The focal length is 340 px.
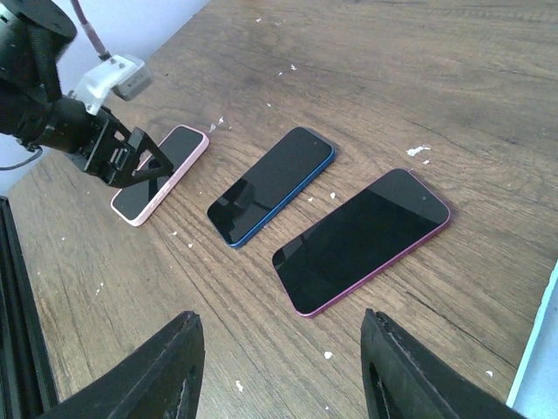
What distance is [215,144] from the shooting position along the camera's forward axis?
453 millimetres

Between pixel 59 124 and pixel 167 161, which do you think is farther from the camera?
pixel 167 161

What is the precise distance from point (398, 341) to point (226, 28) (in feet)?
2.194

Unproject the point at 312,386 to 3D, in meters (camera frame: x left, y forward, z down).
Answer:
(-0.026, 0.250, 0.131)

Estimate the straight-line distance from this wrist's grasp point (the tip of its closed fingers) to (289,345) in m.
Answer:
0.193

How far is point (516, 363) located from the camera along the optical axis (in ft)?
0.683

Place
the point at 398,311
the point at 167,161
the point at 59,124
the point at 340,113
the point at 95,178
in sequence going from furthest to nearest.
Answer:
the point at 95,178, the point at 167,161, the point at 340,113, the point at 59,124, the point at 398,311

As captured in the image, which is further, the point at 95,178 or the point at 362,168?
the point at 95,178

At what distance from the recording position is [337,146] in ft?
1.187

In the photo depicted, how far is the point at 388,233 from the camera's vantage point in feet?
0.912

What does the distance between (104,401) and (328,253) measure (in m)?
0.250

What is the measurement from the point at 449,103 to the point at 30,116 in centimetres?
39.3

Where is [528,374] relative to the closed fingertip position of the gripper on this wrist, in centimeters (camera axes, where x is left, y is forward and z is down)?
(-14.8, 10.6, 6.4)

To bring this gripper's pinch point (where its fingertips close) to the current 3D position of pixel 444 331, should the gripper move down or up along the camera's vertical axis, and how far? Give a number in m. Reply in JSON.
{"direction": "down", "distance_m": 0.050}

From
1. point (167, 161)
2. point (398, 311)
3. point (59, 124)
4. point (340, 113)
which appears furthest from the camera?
point (167, 161)

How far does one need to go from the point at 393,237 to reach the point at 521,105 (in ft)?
0.555

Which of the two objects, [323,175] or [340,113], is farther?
[340,113]

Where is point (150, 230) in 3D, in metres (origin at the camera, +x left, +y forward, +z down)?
(0.156, 0.417, 0.026)

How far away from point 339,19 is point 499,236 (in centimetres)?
38.3

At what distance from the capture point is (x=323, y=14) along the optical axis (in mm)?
511

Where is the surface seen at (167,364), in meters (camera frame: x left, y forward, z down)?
(0.022, 0.069, 0.032)

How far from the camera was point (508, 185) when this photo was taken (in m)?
0.266

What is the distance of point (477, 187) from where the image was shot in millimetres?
275

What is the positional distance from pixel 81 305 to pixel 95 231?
0.107 m

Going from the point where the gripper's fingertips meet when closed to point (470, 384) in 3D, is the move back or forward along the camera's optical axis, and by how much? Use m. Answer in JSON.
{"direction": "back", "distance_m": 0.037}

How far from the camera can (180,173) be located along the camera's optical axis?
17.28 inches

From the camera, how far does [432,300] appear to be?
0.246 m
